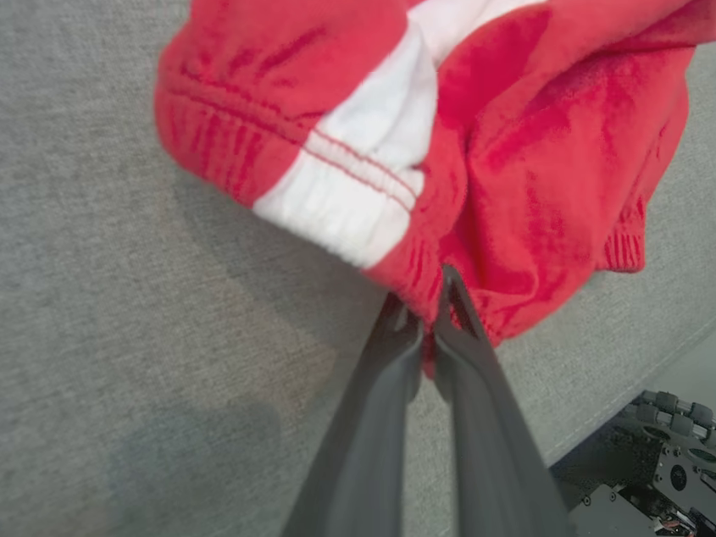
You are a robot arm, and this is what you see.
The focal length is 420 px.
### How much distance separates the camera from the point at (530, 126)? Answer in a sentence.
The camera's distance to the point at (530, 126) comes out to 0.113 m.

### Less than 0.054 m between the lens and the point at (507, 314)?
No.

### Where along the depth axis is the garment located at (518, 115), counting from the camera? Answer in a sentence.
The estimated depth of the garment located at (518, 115) from the camera is 0.111 m.

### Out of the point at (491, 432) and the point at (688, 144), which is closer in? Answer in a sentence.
The nearer to the camera, of the point at (491, 432) and the point at (688, 144), is the point at (491, 432).

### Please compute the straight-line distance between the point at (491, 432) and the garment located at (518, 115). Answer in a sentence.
The distance of the point at (491, 432) from the garment located at (518, 115) is about 0.089 m.

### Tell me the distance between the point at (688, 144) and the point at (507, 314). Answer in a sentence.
A string stretched from the point at (688, 144) to the point at (507, 314) would measure 0.188 m.

